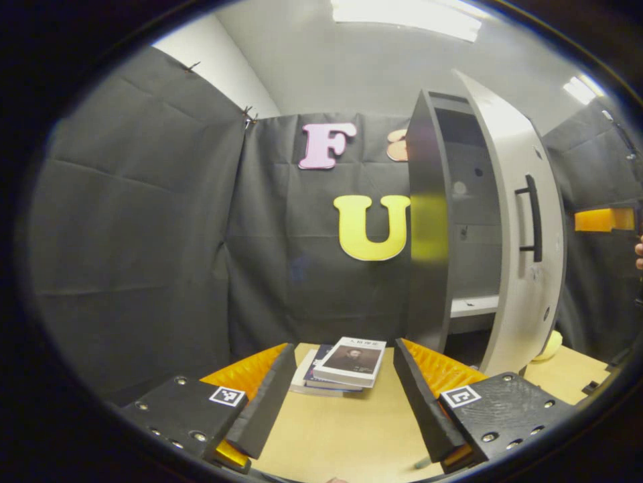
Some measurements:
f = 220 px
The distance from the camera to the spot at <358, 306> is 90.1 centimeters.
Of the spot at <332, 367> and the spot at <205, 150>, the more distant from the viewpoint is the spot at <205, 150>.
The camera sees the spot at <264, 270> at a depth of 96.6 centimeters.
